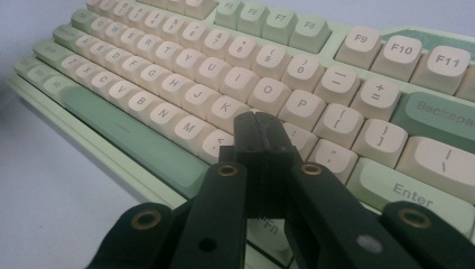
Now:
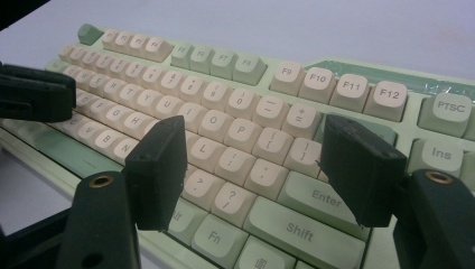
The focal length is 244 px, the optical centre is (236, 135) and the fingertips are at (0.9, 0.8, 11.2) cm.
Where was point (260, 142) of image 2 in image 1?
[326, 120]
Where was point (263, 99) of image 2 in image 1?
[331, 70]
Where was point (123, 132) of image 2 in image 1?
[159, 96]
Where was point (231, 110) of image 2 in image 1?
[288, 79]
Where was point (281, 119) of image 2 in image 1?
[351, 95]
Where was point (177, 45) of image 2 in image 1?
[223, 0]
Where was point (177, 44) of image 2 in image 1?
[223, 0]
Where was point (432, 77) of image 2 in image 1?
out of view
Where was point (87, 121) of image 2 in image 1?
[119, 80]
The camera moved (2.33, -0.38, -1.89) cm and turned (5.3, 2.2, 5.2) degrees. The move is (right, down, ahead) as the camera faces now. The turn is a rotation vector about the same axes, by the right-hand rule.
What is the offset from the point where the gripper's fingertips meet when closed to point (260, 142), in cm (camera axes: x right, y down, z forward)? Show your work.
Same point in image 1: (326, 120)
Lens distortion: small
With the camera's turn undone = (326, 120) rotated by (-5.3, -2.2, -5.2) degrees = (315, 135)
Parallax in x = 315 − 260 = 55 px
Pixels from centre = 315 − 236 = 79 px
Depth = (focal length × move right − pixels from centre × move ahead) / parallax = (244 × 2.33 − 79 × (-1.89)) / 55 = (568.52 − (-149.31)) / 55 = 717.83 / 55 = 13.1 cm
Right of the camera = (x − centre x) × depth / focal length = (260 − 236) × 13.1 / 244 = 1.3 cm
Down from the camera = (y − centre y) × depth / focal length = (142 − 135) × 13.1 / 244 = 0.4 cm
From the fingertips = (right, down, depth) − fingertips = (1.3, 0.4, 13.1) − (0.9, 0.8, 11.2) = (0.4, -0.4, 1.9) cm
If I closed now, would that point be between the fingertips? no
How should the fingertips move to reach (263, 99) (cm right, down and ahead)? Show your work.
Same point in image 1: (331, 70)
Lens distortion: small
With the camera's turn undone = (331, 70) rotated by (-5.3, -2.2, -5.2) degrees = (313, 87)
Parallax in x = 313 − 263 = 50 px
Pixels from centre = 313 − 236 = 77 px
Depth = (focal length × move right − pixels from centre × move ahead) / parallax = (244 × 2.33 − 77 × (-1.89)) / 50 = (568.52 − (-145.53)) / 50 = 714.05 / 50 = 14.3 cm
Right of the camera = (x − centre x) × depth / focal length = (263 − 236) × 14.3 / 244 = 1.6 cm
Down from the camera = (y − centre y) × depth / focal length = (99 − 135) × 14.3 / 244 = -2.1 cm
From the fingertips = (right, down, depth) − fingertips = (1.6, -2.1, 14.3) − (0.9, 0.8, 11.2) = (0.7, -2.9, 3.1) cm
If I closed now, would that point be between the fingertips? no
